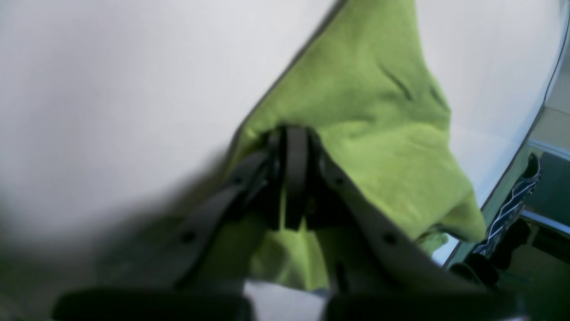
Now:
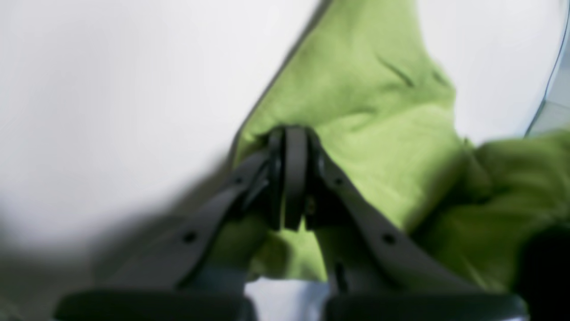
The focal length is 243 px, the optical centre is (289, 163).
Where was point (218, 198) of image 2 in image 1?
on the gripper
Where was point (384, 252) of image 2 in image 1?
on the gripper
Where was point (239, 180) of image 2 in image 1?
on the gripper
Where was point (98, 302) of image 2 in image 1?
on the gripper
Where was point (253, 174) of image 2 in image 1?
on the gripper
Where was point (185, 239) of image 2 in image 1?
on the gripper
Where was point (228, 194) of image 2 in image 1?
on the gripper
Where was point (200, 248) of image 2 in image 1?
on the gripper
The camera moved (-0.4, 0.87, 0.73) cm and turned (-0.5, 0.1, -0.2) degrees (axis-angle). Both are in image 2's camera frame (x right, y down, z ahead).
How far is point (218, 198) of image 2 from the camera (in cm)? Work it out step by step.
Same point in image 1: it moves with the camera, so can't triangulate
Estimated depth ≈ 7.8 cm
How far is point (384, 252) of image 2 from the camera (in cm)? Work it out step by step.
Same point in image 1: it moves with the camera, so can't triangulate
Estimated depth ≈ 6.0 cm
